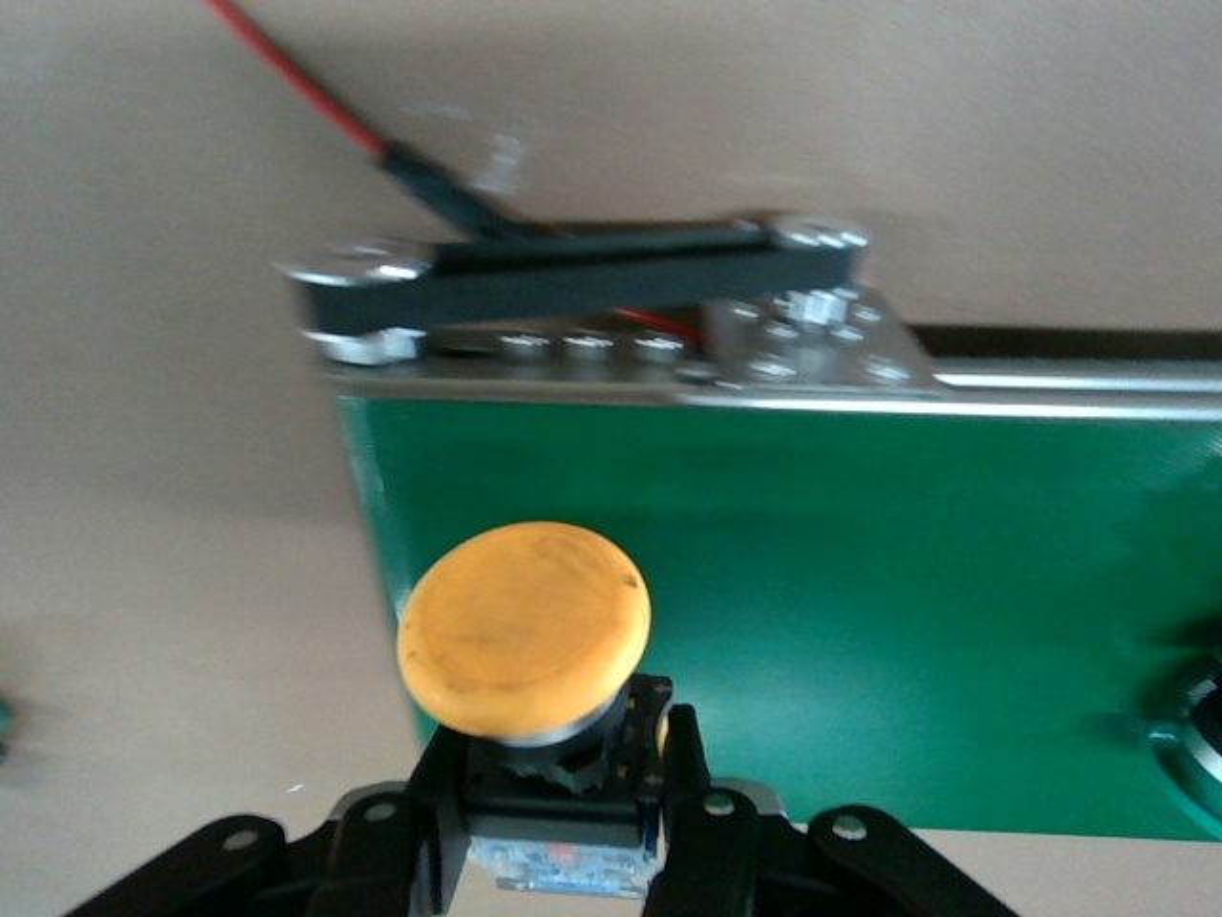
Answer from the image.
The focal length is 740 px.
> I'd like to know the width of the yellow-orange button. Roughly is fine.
Around 38 mm across.
